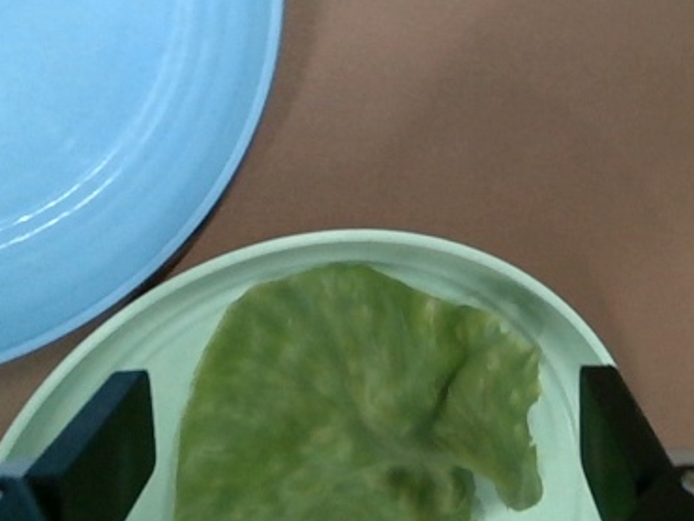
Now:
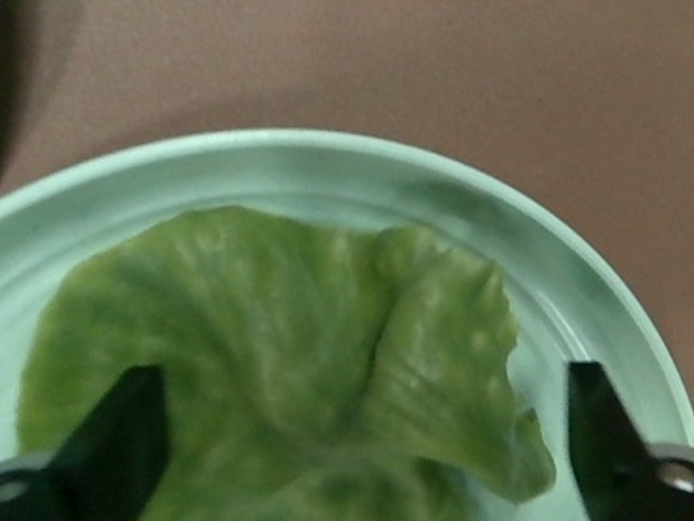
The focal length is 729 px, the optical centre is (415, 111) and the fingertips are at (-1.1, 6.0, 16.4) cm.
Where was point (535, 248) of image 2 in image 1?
[561, 332]
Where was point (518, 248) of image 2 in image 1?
[548, 331]
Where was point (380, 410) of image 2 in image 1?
[444, 433]
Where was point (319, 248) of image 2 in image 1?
[415, 306]
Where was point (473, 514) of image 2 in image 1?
[475, 510]
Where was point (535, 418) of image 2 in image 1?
[535, 452]
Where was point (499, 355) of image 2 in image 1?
[525, 407]
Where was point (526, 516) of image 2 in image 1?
[512, 519]
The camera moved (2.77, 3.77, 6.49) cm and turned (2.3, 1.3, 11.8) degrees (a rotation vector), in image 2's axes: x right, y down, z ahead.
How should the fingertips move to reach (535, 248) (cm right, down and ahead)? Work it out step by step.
In image 1: (561, 332)
Lens distortion: small
Without the rotation = (561, 332) rotated by (-2.3, -1.3, -11.8) degrees = (591, 330)
Parallax in y = 330 - 248 = 82 px
Pixels from centre = 330 - 111 = 219 px
Depth = (focal length * move down - pixels from centre * move ahead) / parallax = (729 * 3.77 - 219 * 6.49) / 82 = (2748.33 - 1421.31) / 82 = 1327.02 / 82 = 16.2 cm
Right of the camera = (x - centre x) * depth / focal length = (535 - 415) * 16.2 / 729 = 2.7 cm
Down from the camera = (y - centre y) * depth / focal length = (248 - 111) * 16.2 / 729 = 3.0 cm
From the fingertips = (right, down, depth) - fingertips = (2.7, 3.0, 16.2) - (-1.1, 6.0, 16.4) = (3.8, -3.0, -0.2) cm
Between the fingers? no
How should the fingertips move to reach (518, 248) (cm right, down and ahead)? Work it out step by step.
In image 1: (548, 331)
Lens distortion: small
Without the rotation = (548, 331) rotated by (-2.3, -1.3, -11.8) degrees = (578, 331)
Parallax in y = 331 - 248 = 83 px
Pixels from centre = 331 - 111 = 220 px
Depth = (focal length * move down - pixels from centre * move ahead) / parallax = (729 * 3.77 - 220 * 6.49) / 83 = (2748.33 - 1427.8) / 83 = 1320.53 / 83 = 15.9 cm
Right of the camera = (x - centre x) * depth / focal length = (518 - 415) * 15.9 / 729 = 2.2 cm
Down from the camera = (y - centre y) * depth / focal length = (248 - 111) * 15.9 / 729 = 3.0 cm
From the fingertips = (right, down, depth) - fingertips = (2.2, 3.0, 15.9) - (-1.1, 6.0, 16.4) = (3.3, -3.0, -0.5) cm
Between the fingers? no
